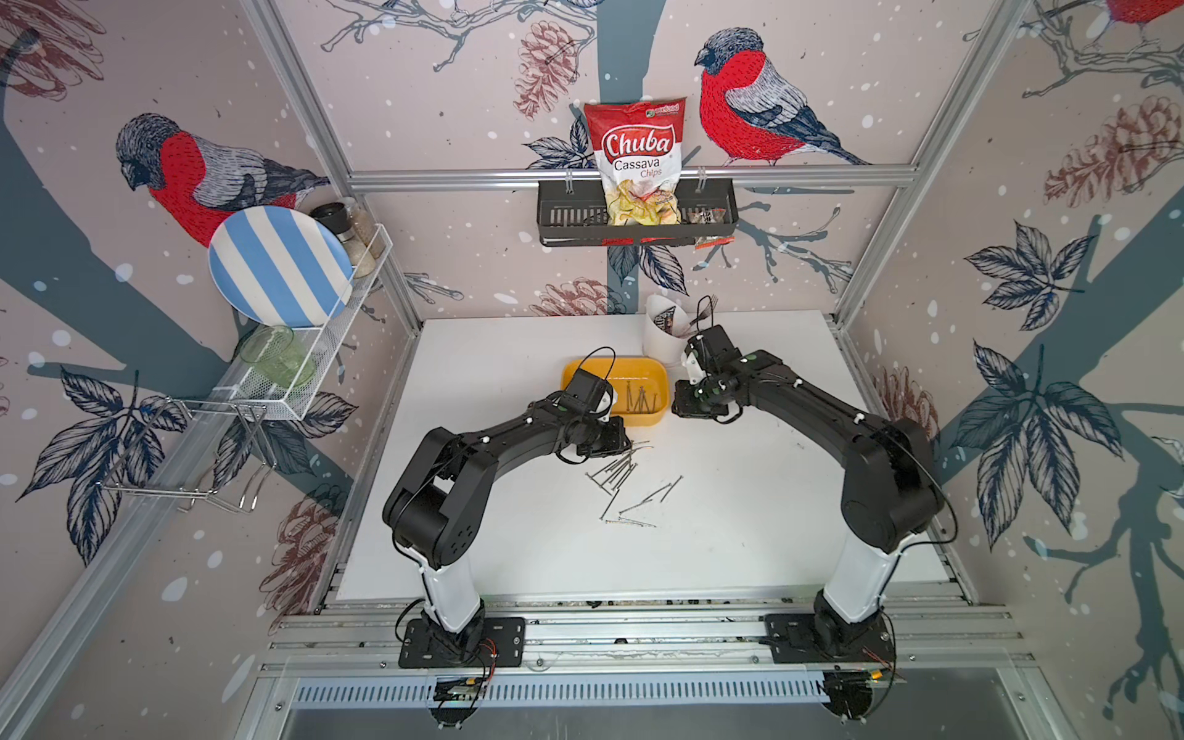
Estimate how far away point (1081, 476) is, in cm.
65.4
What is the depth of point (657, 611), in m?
0.798
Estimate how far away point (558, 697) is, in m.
0.708
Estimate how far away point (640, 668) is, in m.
0.731
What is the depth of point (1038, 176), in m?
0.693
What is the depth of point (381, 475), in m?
0.957
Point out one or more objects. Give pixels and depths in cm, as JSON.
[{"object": "steel nail long diagonal", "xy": [645, 499], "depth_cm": 91.2}, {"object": "blue white striped plate", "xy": [280, 266], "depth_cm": 74.0}, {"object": "green glass bowl", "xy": [271, 349], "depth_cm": 70.1}, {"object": "clear wire dish rack", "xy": [217, 448], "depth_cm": 67.3}, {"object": "metal fork in cup", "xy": [708, 309], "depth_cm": 107.7}, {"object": "steel nail bottom", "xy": [626, 521], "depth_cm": 88.9}]
